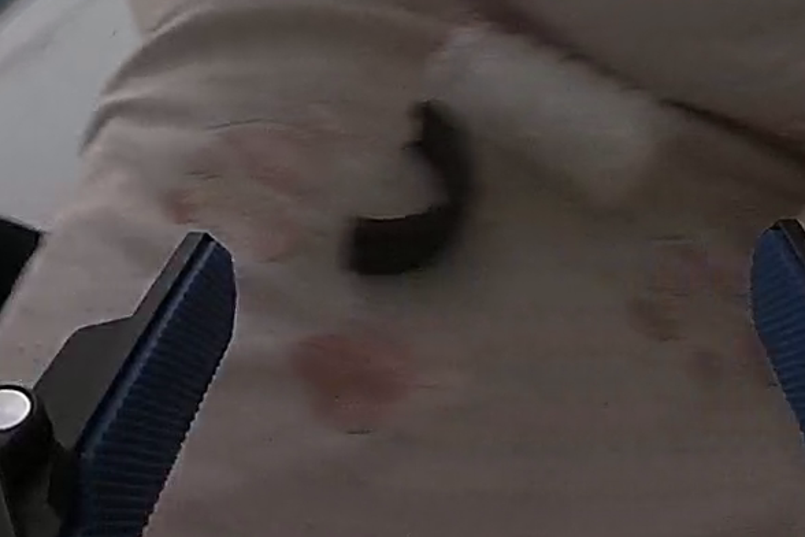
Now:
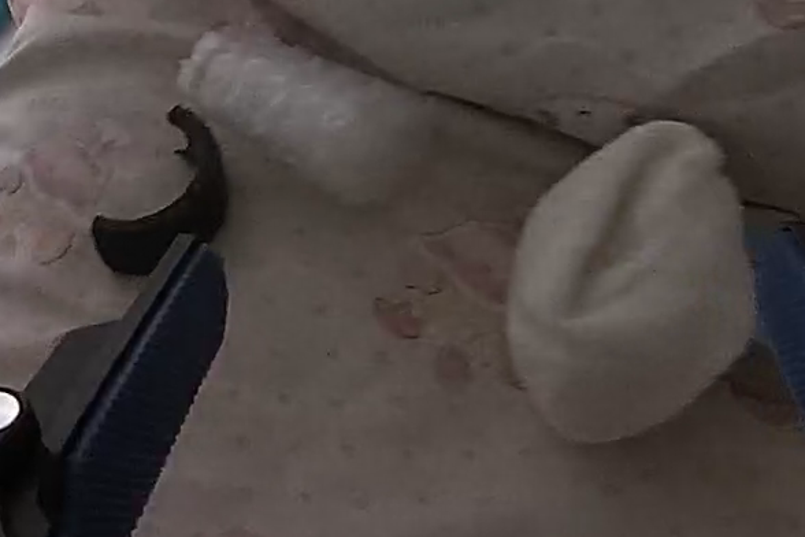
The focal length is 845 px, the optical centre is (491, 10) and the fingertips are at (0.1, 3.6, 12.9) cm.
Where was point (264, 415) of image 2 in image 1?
[535, 416]
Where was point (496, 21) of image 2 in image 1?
[763, 42]
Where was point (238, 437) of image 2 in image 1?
[513, 439]
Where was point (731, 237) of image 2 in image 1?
out of view
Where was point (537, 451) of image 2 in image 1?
[791, 445]
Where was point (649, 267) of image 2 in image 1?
out of view
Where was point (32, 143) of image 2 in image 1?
[226, 124]
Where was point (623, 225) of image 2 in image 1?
out of view
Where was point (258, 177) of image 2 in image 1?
[499, 176]
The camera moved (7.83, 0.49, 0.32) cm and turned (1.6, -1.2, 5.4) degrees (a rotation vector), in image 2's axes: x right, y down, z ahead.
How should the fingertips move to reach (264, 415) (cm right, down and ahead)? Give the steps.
Same point in image 1: (535, 416)
Lens distortion: too large to triangulate
Depth by eye ≈ 17.9 cm
Right of the camera ≈ -5.4 cm
Down from the camera ≈ 9.6 cm
Offset = (right, down, depth) - fingertips = (-5.4, 9.6, 17.9) - (0.1, 3.6, 12.9) = (-5.5, 6.0, 5.0) cm
Between the fingers? no
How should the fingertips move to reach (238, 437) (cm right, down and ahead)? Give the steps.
Same point in image 1: (513, 439)
Lens distortion: too large to triangulate
Depth by eye ≈ 17.4 cm
Right of the camera ≈ -6.0 cm
Down from the camera ≈ 10.1 cm
Offset = (right, down, depth) - fingertips = (-6.0, 10.1, 17.4) - (0.1, 3.6, 12.9) = (-6.1, 6.5, 4.5) cm
Between the fingers? no
